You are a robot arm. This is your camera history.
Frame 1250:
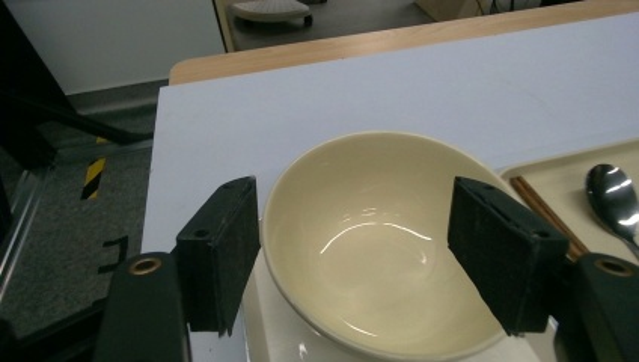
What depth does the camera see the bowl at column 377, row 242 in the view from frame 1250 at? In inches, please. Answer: The distance from the camera to the bowl at column 377, row 242 in the view from frame 1250 is 8.1 inches.
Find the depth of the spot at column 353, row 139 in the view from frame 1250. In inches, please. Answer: The spot at column 353, row 139 in the view from frame 1250 sits 7.3 inches from the camera.
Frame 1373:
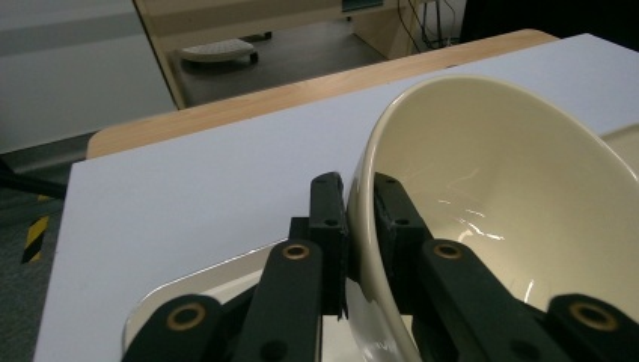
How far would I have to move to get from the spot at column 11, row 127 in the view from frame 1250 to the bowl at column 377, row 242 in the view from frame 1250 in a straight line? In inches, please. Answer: The 3D distance between the spot at column 11, row 127 in the view from frame 1250 and the bowl at column 377, row 242 in the view from frame 1250 comes to 51.7 inches.
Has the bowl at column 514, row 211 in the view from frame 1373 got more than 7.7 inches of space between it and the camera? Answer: nope
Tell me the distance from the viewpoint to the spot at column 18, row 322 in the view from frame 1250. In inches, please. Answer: Looking through the camera, the spot at column 18, row 322 in the view from frame 1250 is about 32.0 inches away.
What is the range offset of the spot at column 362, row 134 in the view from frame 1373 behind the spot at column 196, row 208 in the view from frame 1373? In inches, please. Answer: Measured from the camera, the spot at column 362, row 134 in the view from frame 1373 sits behind the spot at column 196, row 208 in the view from frame 1373 by 2.9 inches.
